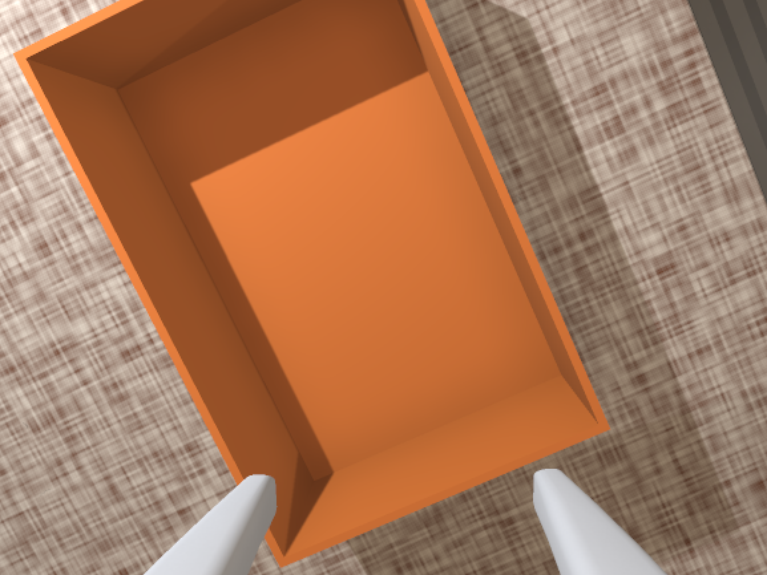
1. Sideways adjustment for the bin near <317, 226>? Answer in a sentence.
The side-to-side move that centers the gripper on the bin near <317, 226> is 6.2 centimetres to the left.
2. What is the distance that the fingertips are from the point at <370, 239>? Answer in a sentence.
The point at <370, 239> is located 24.8 centimetres from the end effector's fingertips.
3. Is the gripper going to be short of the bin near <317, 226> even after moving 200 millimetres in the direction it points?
Yes.
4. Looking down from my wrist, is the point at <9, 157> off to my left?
Yes.
